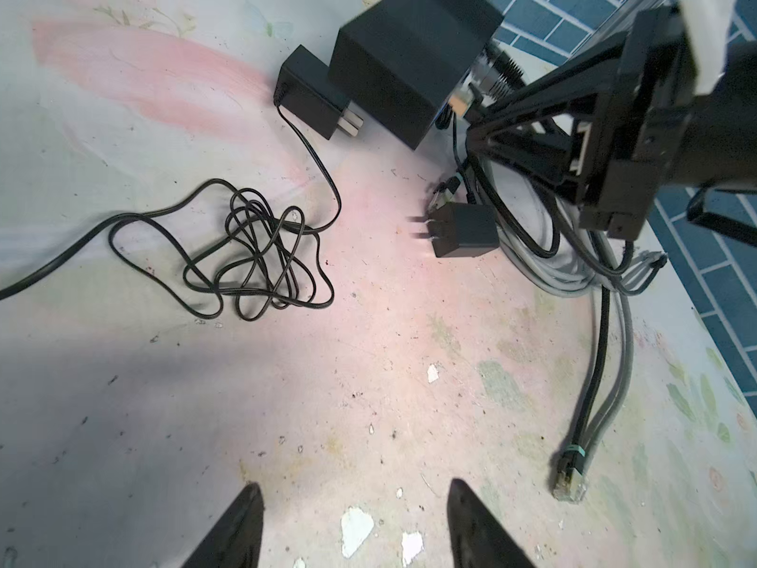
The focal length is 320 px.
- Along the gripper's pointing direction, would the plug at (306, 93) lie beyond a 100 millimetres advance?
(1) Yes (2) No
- (1) Yes
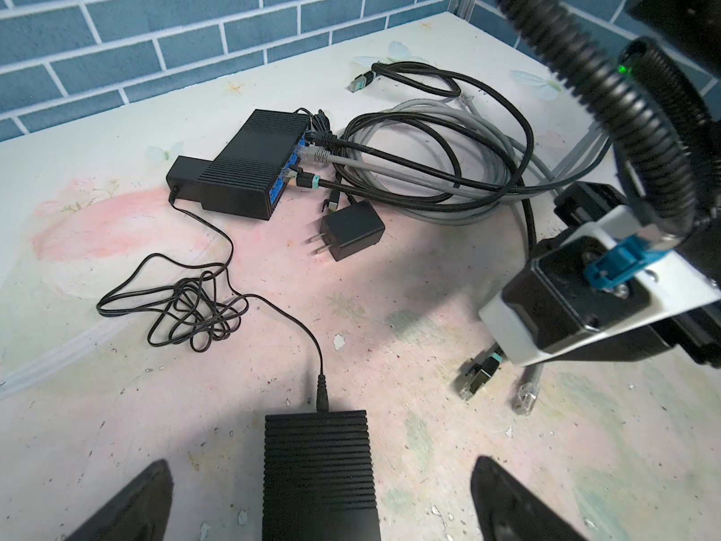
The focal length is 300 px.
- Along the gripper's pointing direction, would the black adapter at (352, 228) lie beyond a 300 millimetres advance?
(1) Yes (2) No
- (2) No
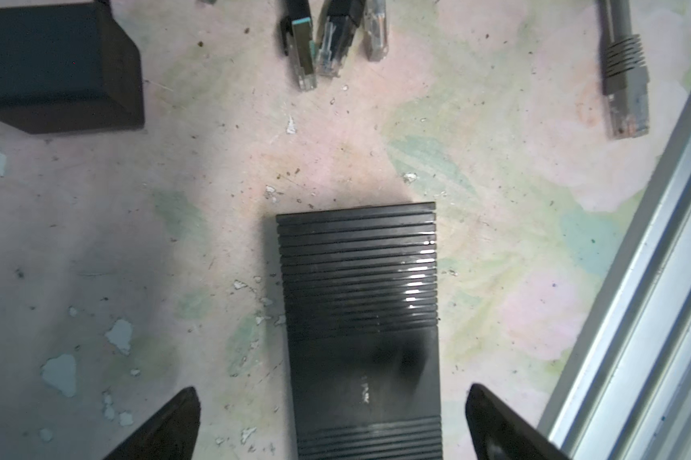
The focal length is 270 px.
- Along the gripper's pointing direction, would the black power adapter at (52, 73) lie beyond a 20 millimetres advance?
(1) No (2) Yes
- (2) Yes
